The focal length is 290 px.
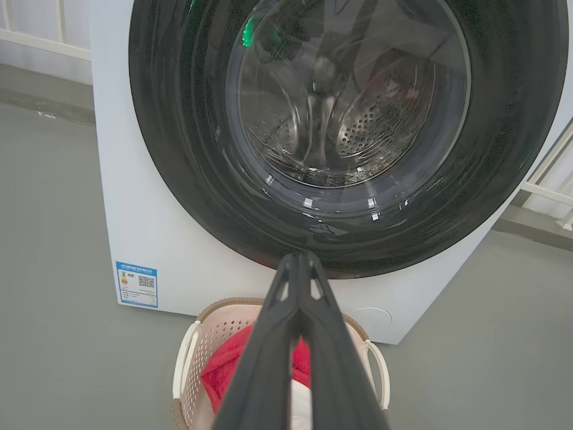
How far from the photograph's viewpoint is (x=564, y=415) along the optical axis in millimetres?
564

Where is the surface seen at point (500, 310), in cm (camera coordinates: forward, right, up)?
(80.2, 61.8, -27.9)

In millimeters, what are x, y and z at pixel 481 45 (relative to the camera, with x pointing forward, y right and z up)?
(277, 199, 174)

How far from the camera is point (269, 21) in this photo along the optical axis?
0.987ft

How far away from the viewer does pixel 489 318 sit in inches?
30.14

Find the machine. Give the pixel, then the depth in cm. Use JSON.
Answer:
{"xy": [153, 238], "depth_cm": 44.9}

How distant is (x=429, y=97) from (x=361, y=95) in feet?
0.27

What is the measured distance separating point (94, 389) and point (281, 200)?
0.39 m

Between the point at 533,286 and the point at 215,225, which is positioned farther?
the point at 533,286

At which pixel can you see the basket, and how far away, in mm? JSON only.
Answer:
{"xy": [188, 359], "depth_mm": 392}

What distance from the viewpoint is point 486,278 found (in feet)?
3.01

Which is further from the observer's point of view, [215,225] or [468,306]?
[468,306]

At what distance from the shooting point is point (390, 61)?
326 millimetres

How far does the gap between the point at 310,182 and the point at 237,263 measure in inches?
6.87

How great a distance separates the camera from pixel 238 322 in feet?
1.56

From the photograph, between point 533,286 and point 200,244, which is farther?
point 533,286

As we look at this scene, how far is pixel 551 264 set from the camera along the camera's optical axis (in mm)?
1087

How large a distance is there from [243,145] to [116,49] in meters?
0.16

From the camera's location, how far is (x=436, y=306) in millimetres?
751
